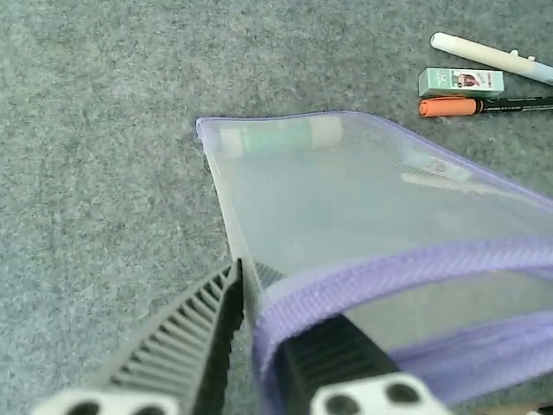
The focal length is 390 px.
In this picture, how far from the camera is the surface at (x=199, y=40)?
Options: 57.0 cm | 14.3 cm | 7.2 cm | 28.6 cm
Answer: 28.6 cm
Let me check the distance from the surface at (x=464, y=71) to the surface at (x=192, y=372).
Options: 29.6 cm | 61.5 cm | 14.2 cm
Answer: 29.6 cm
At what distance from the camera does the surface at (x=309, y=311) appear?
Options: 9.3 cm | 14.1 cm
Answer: 9.3 cm
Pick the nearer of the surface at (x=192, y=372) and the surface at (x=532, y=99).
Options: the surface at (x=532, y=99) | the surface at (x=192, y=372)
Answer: the surface at (x=192, y=372)
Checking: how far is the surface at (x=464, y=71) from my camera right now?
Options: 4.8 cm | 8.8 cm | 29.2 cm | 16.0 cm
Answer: 29.2 cm
